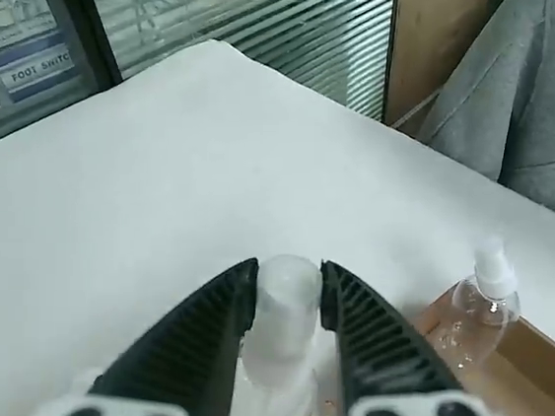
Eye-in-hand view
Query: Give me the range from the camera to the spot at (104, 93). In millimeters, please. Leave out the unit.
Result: 644
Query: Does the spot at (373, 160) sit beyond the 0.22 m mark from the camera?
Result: Yes.
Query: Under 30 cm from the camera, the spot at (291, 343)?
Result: Yes.
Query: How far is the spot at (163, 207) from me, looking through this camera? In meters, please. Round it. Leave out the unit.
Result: 0.49
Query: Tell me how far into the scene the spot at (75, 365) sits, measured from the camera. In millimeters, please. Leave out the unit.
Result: 379
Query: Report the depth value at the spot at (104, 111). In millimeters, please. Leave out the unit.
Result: 614
